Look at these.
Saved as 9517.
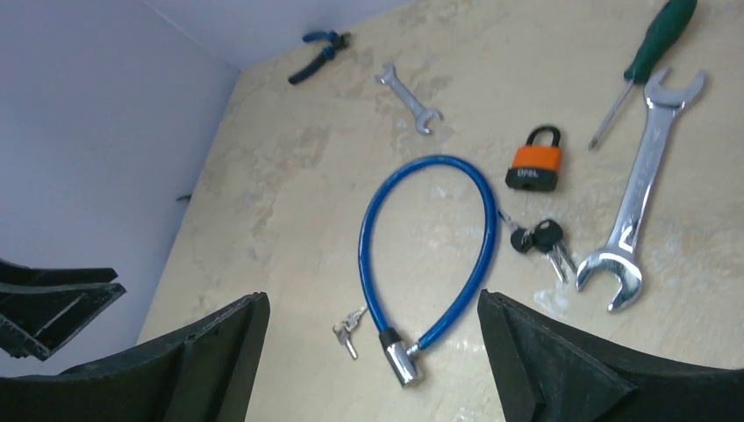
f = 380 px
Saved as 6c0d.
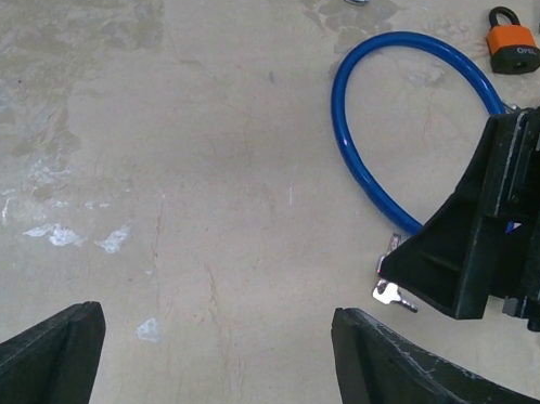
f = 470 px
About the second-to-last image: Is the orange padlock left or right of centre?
Right.

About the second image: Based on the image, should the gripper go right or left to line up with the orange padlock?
Right.

